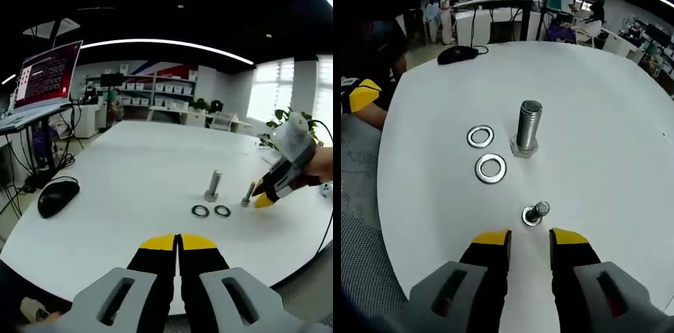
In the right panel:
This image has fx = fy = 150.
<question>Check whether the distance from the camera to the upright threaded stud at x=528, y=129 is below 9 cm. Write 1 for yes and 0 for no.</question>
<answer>0</answer>
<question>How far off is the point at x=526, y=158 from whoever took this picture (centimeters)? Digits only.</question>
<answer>17.2</answer>
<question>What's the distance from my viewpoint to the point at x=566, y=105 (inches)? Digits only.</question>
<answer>8.4</answer>
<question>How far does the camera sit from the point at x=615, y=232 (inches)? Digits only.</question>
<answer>5.1</answer>
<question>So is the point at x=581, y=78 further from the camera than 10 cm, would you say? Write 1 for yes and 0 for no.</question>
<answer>1</answer>
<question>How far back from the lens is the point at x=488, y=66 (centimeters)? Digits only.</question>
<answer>27.0</answer>
